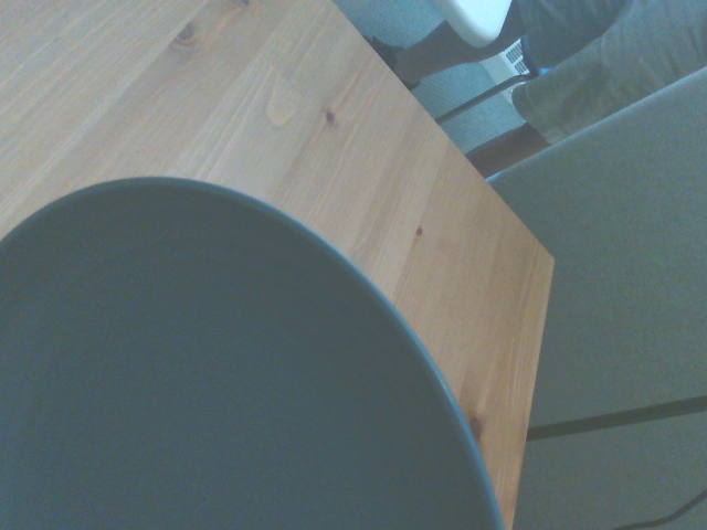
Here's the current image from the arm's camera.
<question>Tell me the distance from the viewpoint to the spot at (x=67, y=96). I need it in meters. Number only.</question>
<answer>0.37</answer>
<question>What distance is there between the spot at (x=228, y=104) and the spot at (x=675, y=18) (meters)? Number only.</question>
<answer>0.89</answer>
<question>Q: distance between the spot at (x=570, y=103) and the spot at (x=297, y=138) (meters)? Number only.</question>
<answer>0.87</answer>
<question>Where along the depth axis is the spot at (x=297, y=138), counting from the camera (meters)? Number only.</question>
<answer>0.48</answer>
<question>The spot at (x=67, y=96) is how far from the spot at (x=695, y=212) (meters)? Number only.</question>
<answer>0.86</answer>
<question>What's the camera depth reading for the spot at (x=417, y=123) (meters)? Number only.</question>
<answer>0.60</answer>
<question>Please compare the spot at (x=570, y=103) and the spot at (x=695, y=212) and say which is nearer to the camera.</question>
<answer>spot at (x=695, y=212)</answer>
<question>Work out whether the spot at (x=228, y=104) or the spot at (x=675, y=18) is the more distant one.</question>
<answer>spot at (x=675, y=18)</answer>
